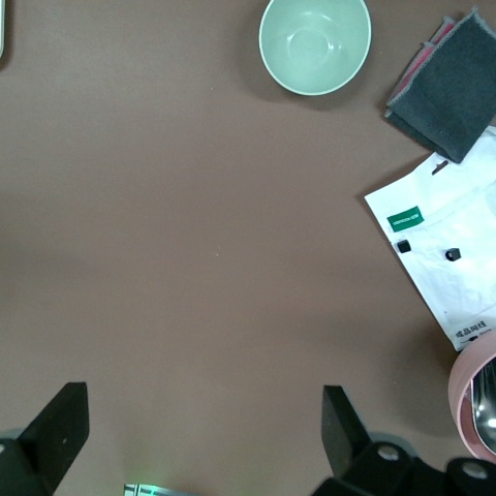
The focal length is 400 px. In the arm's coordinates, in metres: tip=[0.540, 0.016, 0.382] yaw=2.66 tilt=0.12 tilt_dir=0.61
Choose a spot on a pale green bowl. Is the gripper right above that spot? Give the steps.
Pale green bowl: at (313, 40)
Spot straight below the gripper: (239, 230)
Offset right in the image ≈ 0.091 m
Offset up in the image ≈ 0.230 m
Image right, in the arm's axes = (cos(yaw), sin(yaw)) = (cos(2.66), sin(2.66)) = (-0.886, 0.463)
Image up, in the arm's axes = (-sin(yaw), cos(yaw)) = (-0.463, -0.886)
Move = offset right × image right + offset up × image up = 0.091 × (-0.886, 0.463) + 0.230 × (-0.463, -0.886) = (-0.187, -0.162) m
Target = tip + move = (0.540, 0.016) + (-0.187, -0.162) = (0.353, -0.146) m
Length of the move = √((-0.187)² + (-0.162)²) = 0.247 m
Lined up (within 0.02 m)? 0.247 ≥ 0.02, so no
